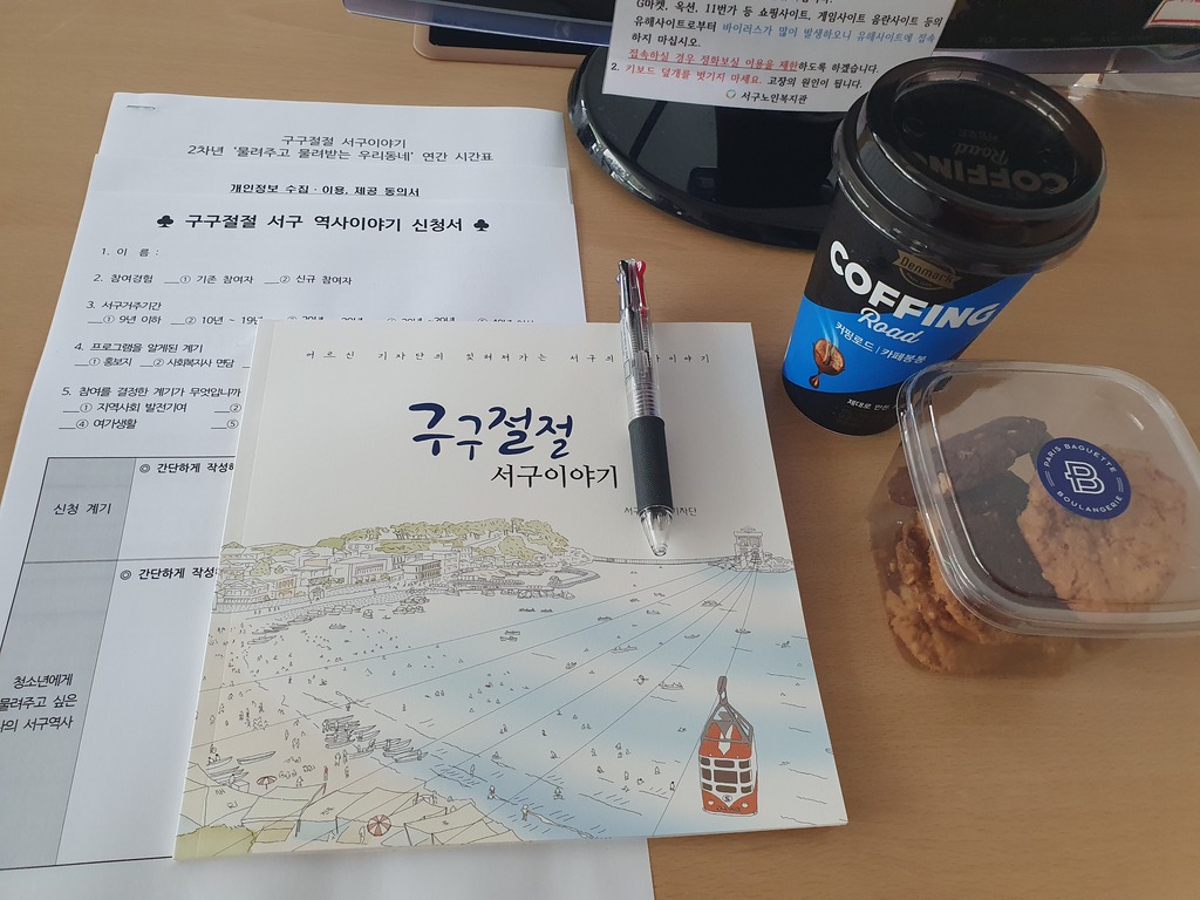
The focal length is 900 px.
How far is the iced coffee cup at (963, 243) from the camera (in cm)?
32.5
